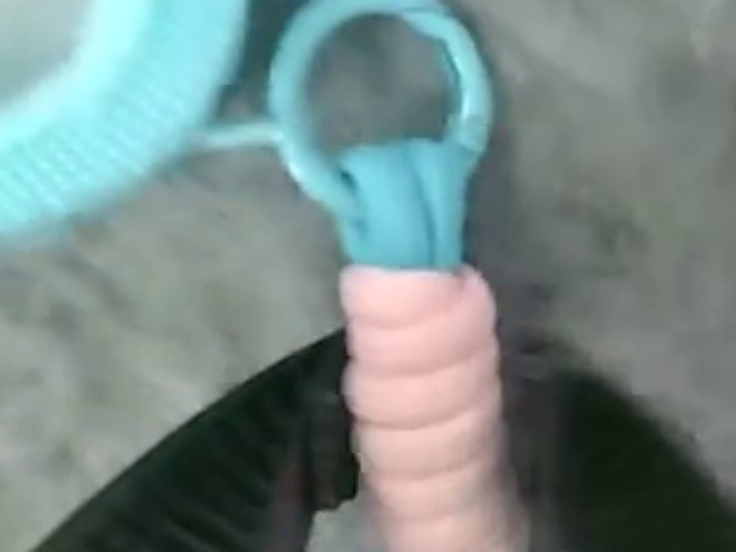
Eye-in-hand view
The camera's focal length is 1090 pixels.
Query: How far is the pink bead seen at (420, 349) from where the picture was taken? Tell me briefly.
Result: It's 0.110 m away.
Query: depth from camera for the spot at pixel (311, 199)
Tell me briefly.
Result: 0.123 m or so.
Query: At what distance from the camera does the spot at pixel (311, 267) appear? Tell me briefly.
Result: 0.125 m from the camera.
Query: what is distance of the spot at pixel (83, 236) to the camera
Tell me briefly.
Result: Approximately 0.126 m.
